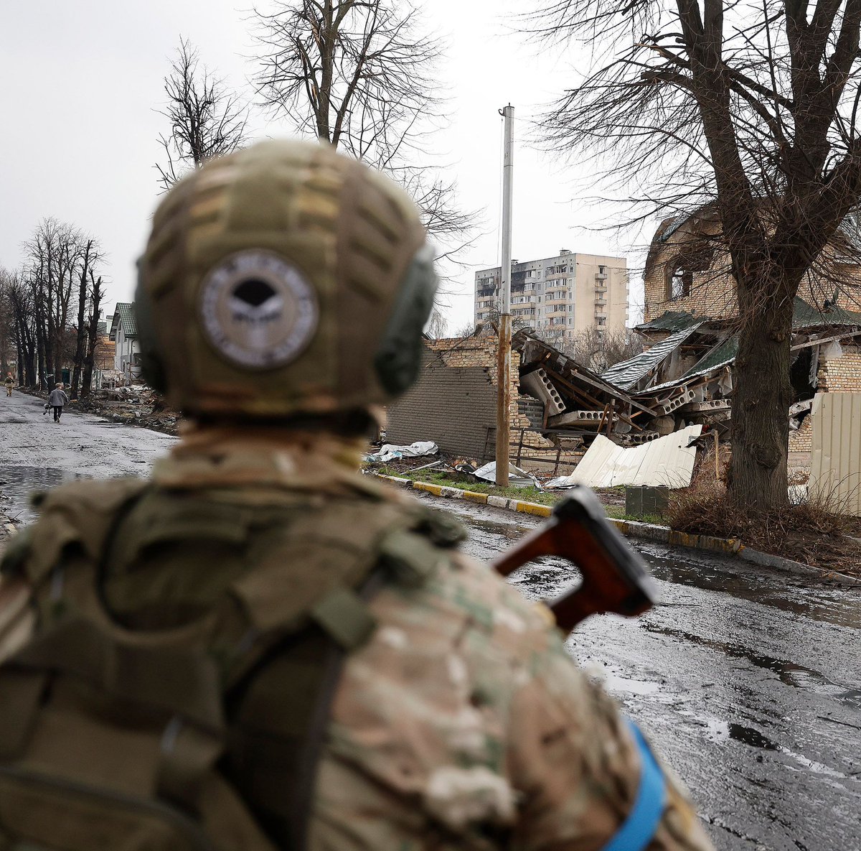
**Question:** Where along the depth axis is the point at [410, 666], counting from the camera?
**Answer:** Around 102.1cm.

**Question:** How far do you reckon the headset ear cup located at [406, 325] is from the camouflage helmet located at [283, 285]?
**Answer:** 10.9cm or so.

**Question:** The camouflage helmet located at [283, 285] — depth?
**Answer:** Close to 103.3cm.

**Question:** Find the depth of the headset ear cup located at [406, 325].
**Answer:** Maybe 104.7cm.

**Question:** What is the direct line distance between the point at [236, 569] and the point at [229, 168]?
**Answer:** Around 33.4cm.

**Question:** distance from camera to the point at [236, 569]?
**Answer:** It's about 102.8cm away.

